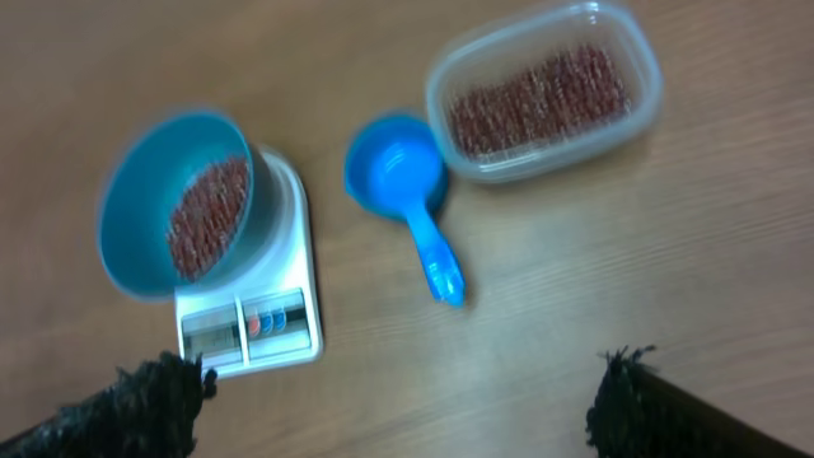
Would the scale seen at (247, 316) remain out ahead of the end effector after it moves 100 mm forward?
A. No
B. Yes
B.
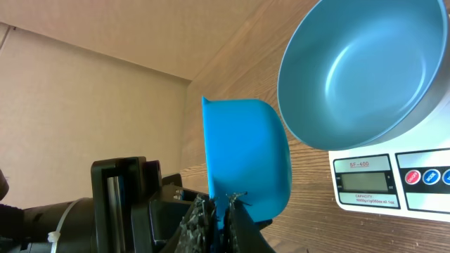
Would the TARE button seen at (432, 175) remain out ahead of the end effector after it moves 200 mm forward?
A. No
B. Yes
A.
